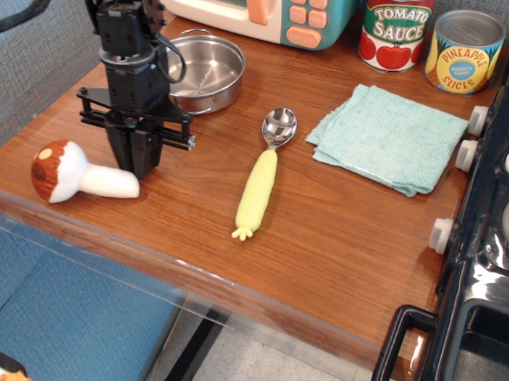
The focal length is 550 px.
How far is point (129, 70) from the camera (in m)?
0.410
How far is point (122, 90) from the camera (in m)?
0.423
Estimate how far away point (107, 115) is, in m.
0.458
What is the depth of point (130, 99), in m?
0.425
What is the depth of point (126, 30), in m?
0.393
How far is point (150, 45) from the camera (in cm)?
42.5
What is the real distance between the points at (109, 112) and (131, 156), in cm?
4.3
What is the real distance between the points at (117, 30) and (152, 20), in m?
0.026
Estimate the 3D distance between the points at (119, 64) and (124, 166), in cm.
10.1
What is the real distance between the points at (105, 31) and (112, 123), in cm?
8.0
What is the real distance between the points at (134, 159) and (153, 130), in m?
0.051
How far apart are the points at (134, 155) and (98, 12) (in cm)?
13.4
